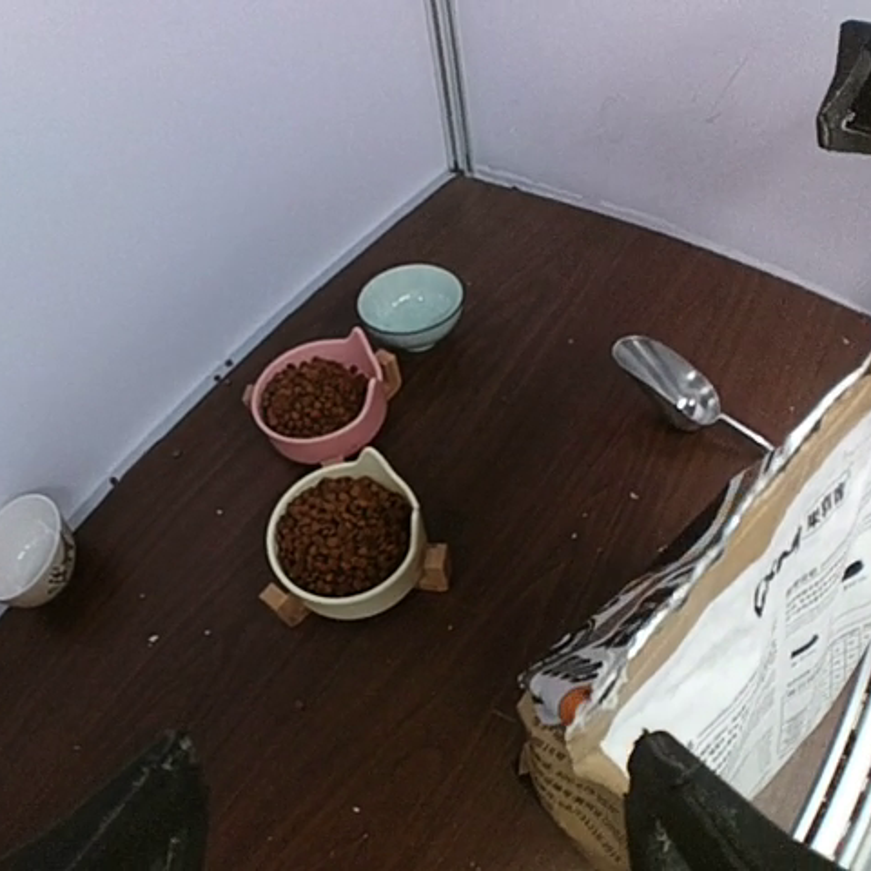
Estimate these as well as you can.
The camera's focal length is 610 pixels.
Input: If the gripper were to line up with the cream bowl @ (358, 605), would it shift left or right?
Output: Left
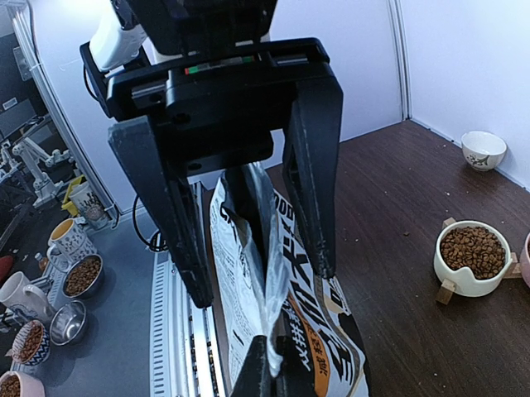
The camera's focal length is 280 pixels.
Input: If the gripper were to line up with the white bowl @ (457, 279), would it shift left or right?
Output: Right
